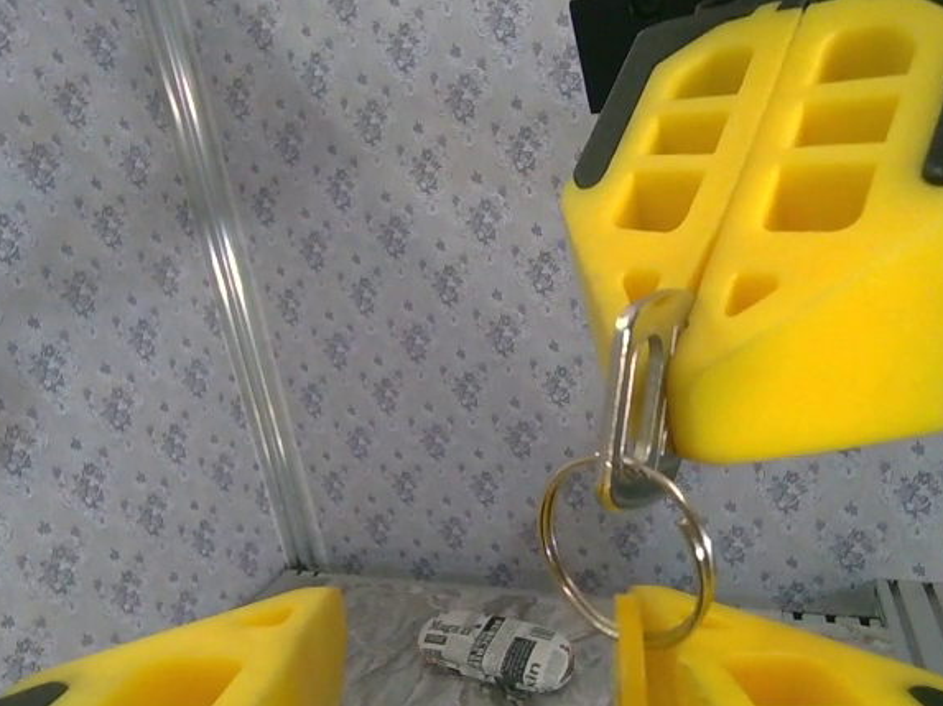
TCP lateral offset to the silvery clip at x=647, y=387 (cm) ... right 1.7
